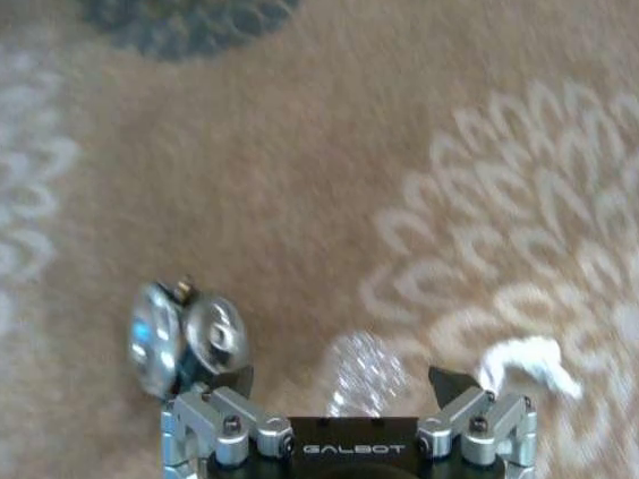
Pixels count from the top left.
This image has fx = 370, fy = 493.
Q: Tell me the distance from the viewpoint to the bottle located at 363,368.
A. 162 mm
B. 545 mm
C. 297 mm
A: C
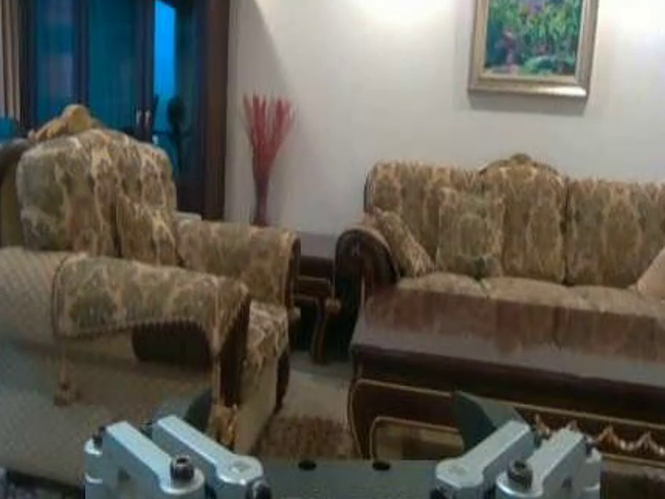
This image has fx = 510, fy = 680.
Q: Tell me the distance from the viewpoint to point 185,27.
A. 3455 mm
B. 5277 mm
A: A
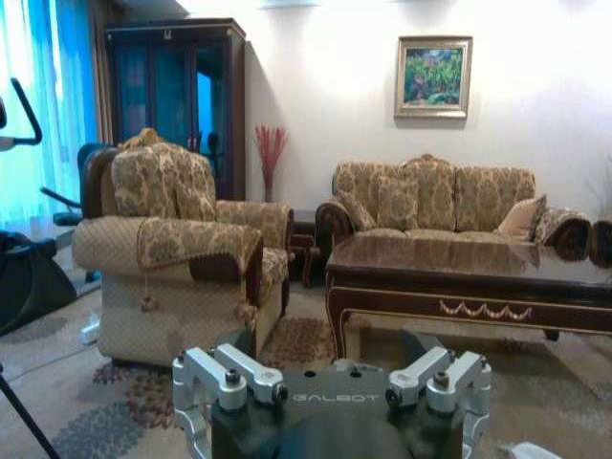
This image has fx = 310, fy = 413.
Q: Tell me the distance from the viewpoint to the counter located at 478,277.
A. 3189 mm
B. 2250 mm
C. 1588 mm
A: C
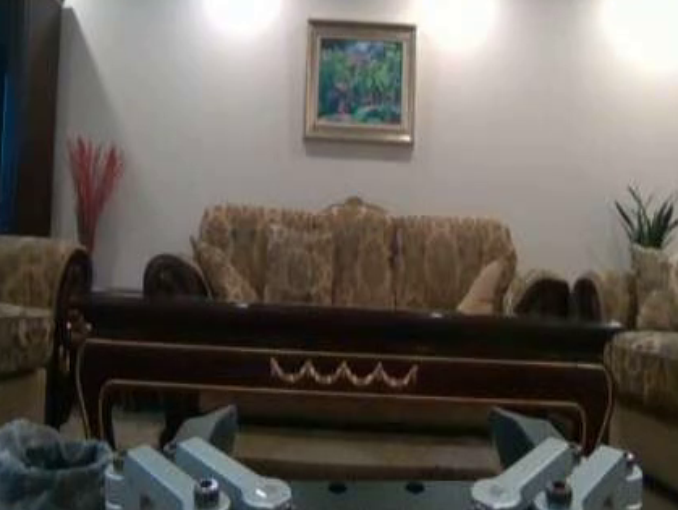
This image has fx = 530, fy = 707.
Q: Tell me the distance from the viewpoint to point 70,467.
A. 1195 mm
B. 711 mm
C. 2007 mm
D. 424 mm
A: A
